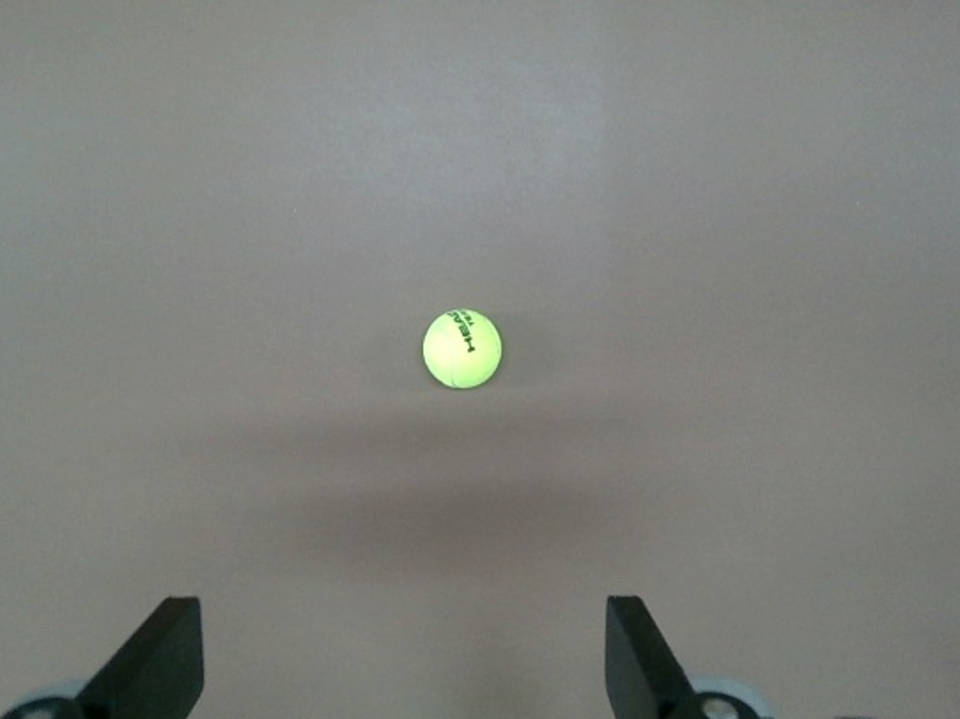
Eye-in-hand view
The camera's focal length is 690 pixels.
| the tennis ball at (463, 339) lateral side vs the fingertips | Right |
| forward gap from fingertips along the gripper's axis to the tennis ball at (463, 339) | 39.7 centimeters |
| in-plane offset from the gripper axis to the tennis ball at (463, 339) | Right by 2.0 centimeters and up by 3.7 centimeters |
